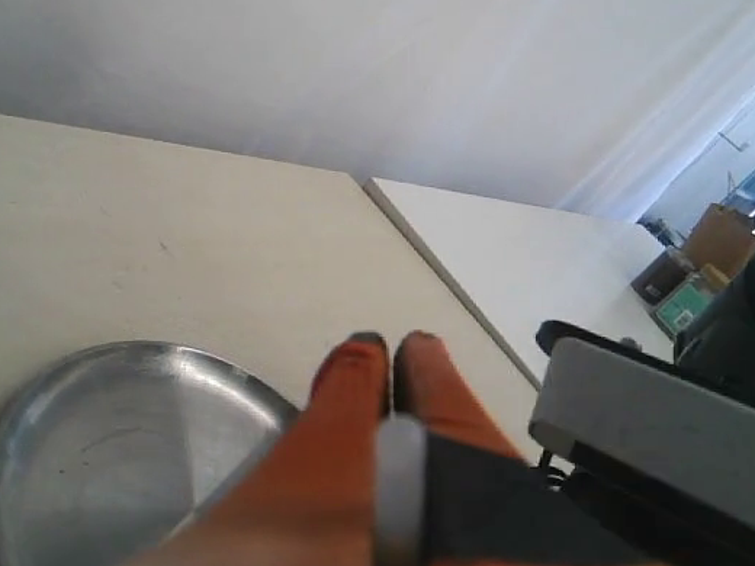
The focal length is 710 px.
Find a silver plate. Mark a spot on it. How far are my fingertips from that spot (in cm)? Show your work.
Where the fingertips would meet: pixel (399, 382), depth ~ 12.0 cm
Silver plate: pixel (131, 434), depth ~ 47.3 cm
Forward = object depth - fingertip depth = 47.3 - 12.0 = 35.3 cm
Right of the fingertips ~ -17.0 cm
Down from the fingertips ~ 12.7 cm
Total distance = sqrt(forward**2 + right**2 + down**2) = sqrt(35.3**2 + (-17.0)**2 + 12.7**2) = 41.2 cm
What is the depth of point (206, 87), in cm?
91.3
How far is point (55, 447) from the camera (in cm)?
43.1
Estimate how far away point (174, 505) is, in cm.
45.2
